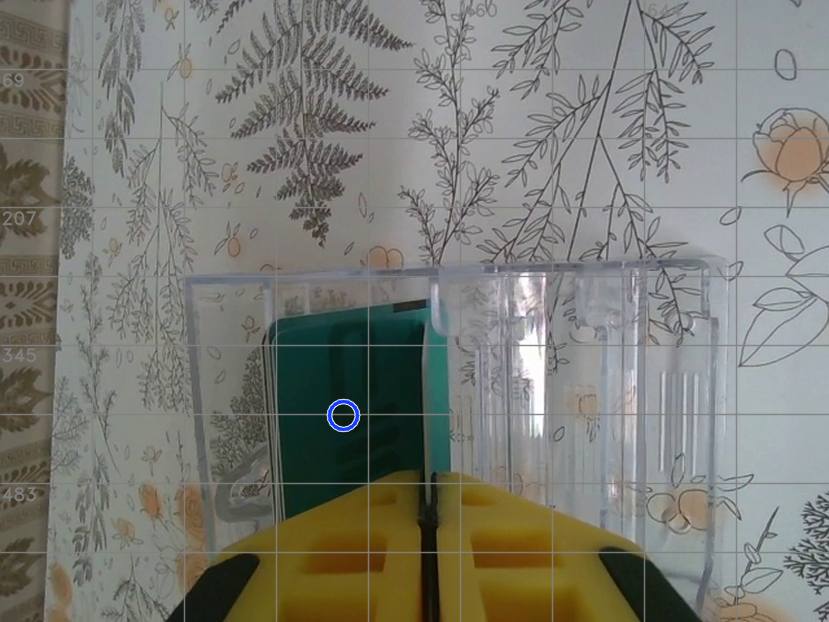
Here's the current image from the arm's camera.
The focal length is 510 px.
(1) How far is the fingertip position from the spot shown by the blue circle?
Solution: 24 millimetres in a straight line.
